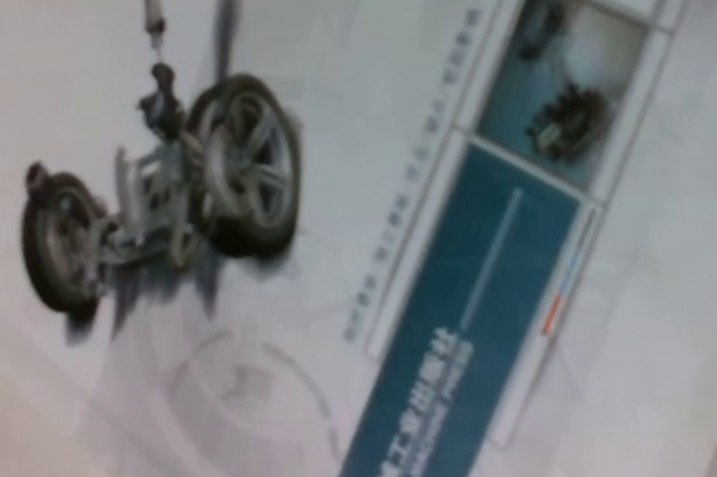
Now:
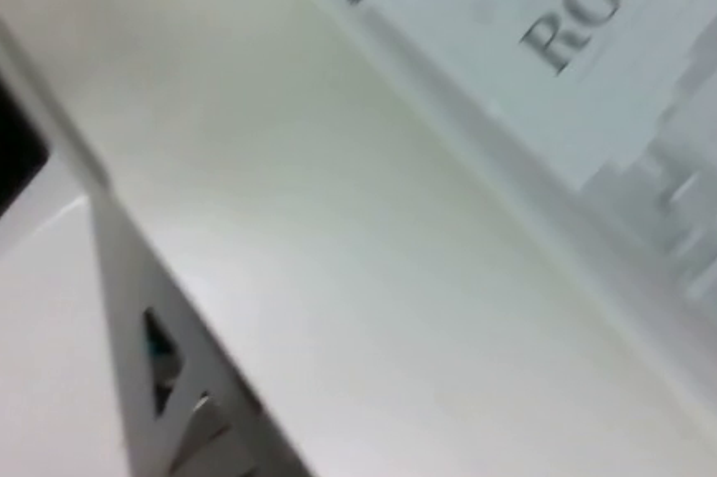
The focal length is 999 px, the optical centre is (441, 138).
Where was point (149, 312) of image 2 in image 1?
out of view
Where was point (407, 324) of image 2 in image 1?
out of view
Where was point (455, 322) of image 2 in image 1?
out of view
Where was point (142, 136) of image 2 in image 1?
out of view
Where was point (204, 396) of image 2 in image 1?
out of view
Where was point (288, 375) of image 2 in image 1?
out of view
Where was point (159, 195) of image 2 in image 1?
out of view
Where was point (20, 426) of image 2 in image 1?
out of view
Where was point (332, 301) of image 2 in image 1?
out of view
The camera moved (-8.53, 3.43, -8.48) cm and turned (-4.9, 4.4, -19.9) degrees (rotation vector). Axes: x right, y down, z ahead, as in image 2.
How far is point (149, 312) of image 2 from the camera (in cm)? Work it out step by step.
Same point in image 1: out of view, so can't triangulate
Depth ≈ 43.3 cm
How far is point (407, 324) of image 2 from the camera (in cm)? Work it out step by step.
Same point in image 1: out of view, so can't triangulate
Depth ≈ 35.0 cm
